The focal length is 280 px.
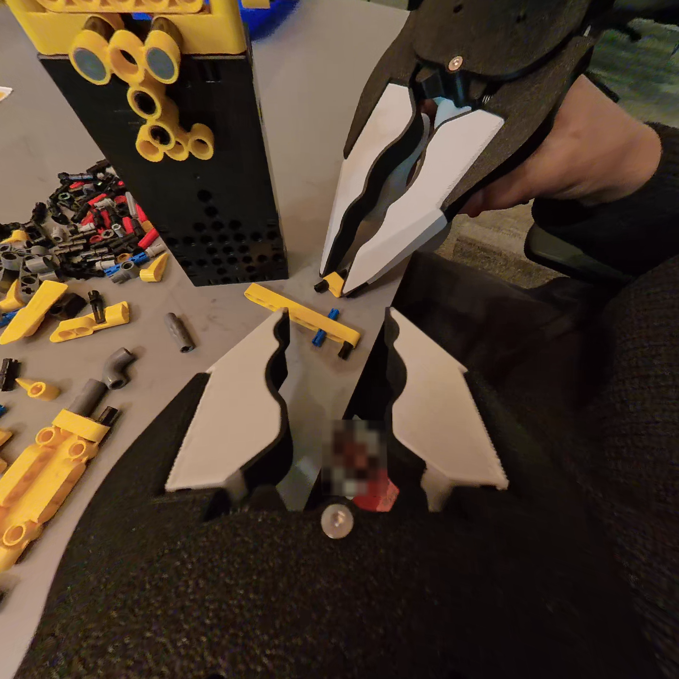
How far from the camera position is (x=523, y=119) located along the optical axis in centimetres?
11.4

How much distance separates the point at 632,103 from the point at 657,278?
2.61m

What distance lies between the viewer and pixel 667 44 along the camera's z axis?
2.09 m

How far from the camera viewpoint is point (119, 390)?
143mm

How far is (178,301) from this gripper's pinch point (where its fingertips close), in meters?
0.10

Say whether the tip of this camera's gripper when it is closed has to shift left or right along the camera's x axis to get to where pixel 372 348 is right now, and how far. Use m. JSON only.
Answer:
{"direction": "right", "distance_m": 0.018}

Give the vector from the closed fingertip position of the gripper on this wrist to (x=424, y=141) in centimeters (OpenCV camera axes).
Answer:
(5.0, -10.1, 1.4)

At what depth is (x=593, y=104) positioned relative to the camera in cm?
14.3

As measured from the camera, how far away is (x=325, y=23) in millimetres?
342

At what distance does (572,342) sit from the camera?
19.5cm

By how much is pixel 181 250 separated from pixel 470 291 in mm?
276

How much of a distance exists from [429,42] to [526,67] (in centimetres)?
4.9

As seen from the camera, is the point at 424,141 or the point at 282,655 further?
the point at 424,141

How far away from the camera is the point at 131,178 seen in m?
0.11

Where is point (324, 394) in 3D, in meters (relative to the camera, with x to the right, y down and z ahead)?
(-0.008, 0.028, 0.147)

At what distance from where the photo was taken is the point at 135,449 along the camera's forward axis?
68 mm

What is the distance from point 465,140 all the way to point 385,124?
45 mm

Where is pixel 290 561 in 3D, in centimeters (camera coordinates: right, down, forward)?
(-0.8, 3.6, 4.7)

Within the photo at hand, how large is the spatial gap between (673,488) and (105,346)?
0.26 m

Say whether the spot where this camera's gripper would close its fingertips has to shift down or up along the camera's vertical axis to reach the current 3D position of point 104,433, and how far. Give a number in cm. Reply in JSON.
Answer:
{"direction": "down", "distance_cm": 5.7}

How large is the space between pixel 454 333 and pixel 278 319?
0.21 metres

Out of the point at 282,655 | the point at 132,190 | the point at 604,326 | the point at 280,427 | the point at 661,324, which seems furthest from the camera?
the point at 604,326

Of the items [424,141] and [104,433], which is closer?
[104,433]

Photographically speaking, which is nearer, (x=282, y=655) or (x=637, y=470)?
(x=282, y=655)

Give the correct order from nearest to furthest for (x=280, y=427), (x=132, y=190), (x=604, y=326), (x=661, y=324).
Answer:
(x=280, y=427) → (x=132, y=190) → (x=661, y=324) → (x=604, y=326)

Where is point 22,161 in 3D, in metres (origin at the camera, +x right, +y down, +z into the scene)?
(-0.237, -0.133, 0.212)

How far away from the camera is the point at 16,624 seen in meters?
0.10
